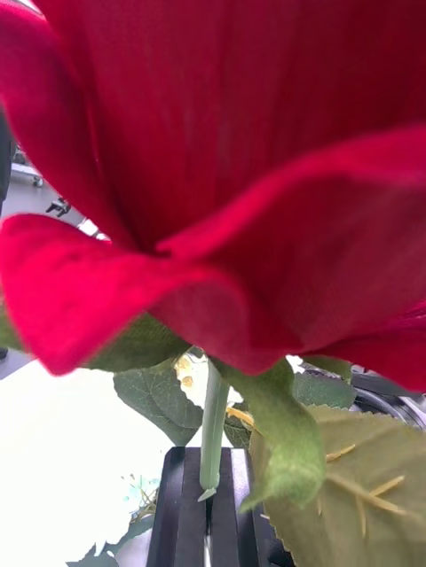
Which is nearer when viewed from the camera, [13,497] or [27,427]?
[13,497]

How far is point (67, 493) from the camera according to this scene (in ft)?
1.540

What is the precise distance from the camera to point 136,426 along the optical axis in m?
0.617

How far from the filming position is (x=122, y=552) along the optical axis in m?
0.426

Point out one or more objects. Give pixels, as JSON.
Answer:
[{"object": "big red petals", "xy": [231, 159]}, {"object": "stem", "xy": [214, 426]}]

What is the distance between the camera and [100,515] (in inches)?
18.03

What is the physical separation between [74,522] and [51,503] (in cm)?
4.0

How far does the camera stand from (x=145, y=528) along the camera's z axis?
18.18 inches

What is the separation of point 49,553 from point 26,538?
0.034 meters

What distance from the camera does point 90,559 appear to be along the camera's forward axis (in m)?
0.361

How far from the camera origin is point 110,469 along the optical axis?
52.5cm

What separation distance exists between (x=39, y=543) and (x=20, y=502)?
5.9 centimetres

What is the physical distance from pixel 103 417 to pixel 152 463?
0.403 feet

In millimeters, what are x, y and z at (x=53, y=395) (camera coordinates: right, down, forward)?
(-282, 201, 620)

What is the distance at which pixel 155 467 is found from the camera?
553 mm

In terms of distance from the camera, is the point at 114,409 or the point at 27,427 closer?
the point at 27,427

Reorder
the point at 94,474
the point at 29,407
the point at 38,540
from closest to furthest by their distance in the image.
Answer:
1. the point at 38,540
2. the point at 94,474
3. the point at 29,407

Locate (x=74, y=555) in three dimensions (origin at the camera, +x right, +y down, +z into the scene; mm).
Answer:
(-161, 322, 407)
